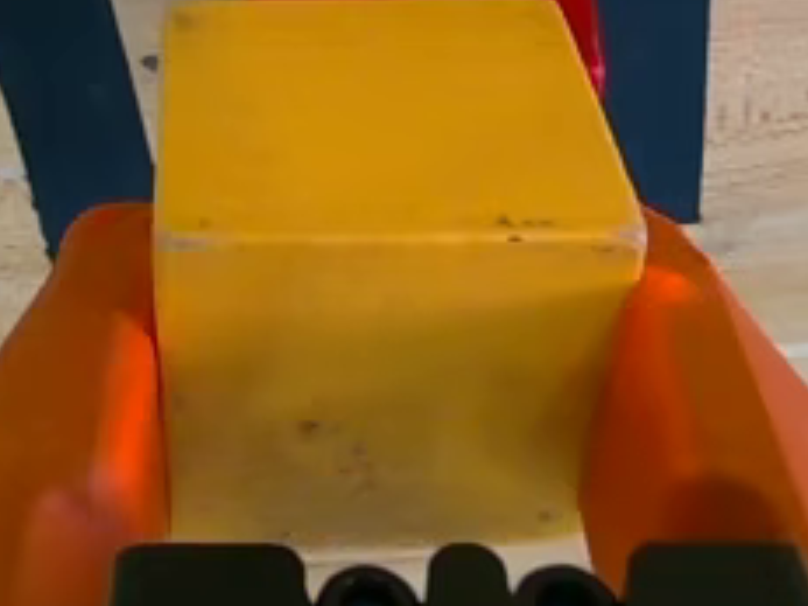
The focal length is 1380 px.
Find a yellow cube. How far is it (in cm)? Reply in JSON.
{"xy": [400, 225], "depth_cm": 11.6}
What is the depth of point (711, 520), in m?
0.10
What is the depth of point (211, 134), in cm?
12.5
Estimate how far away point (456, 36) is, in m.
0.14
